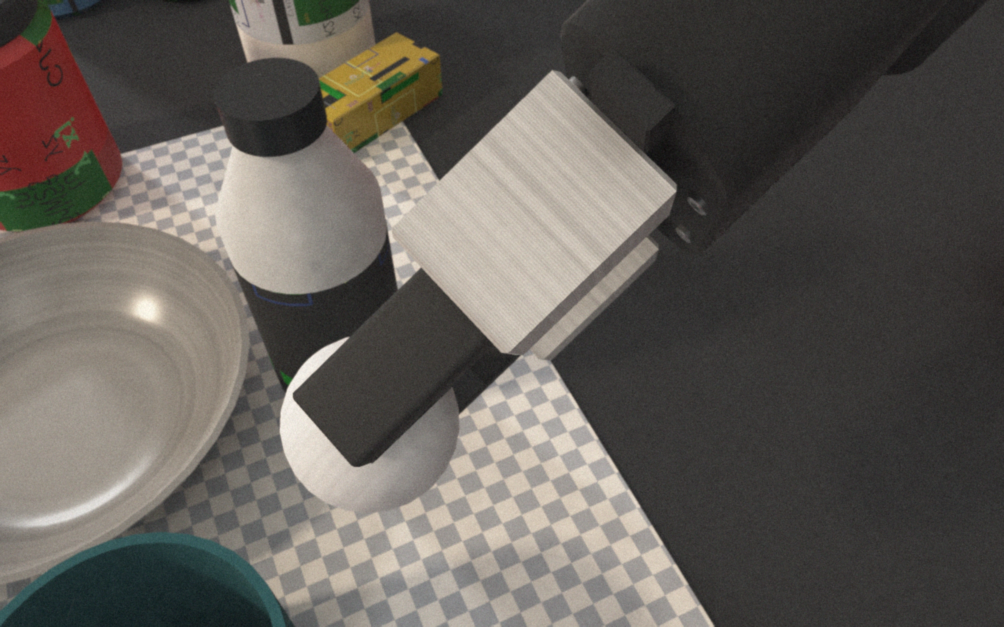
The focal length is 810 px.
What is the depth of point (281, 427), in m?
0.173
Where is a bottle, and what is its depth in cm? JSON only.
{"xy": [298, 215], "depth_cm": 24.4}
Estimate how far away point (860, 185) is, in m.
0.424
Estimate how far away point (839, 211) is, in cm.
41.2
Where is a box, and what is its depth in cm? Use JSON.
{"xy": [380, 89], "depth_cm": 43.0}
